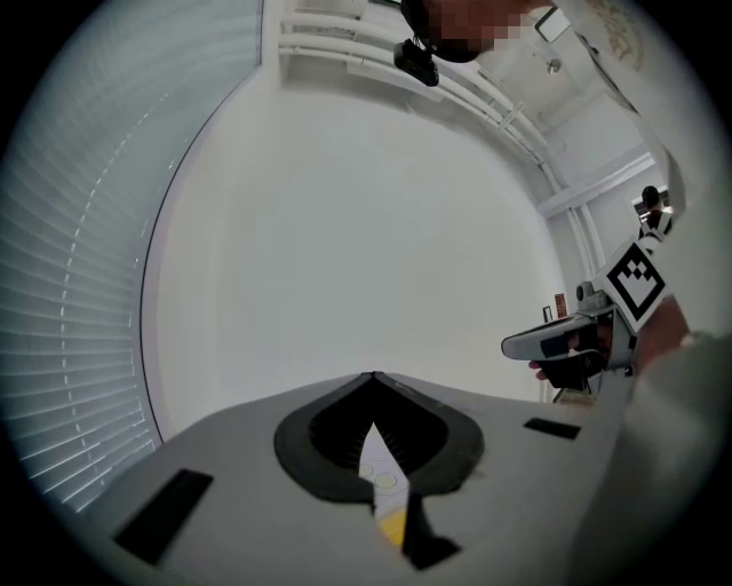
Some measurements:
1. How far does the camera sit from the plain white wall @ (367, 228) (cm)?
65.6
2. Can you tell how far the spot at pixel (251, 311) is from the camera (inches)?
19.1
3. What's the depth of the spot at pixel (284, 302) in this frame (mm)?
522
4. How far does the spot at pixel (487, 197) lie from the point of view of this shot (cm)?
99.6
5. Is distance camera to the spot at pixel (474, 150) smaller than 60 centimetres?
No
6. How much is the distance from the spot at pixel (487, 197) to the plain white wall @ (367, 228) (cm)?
101.2
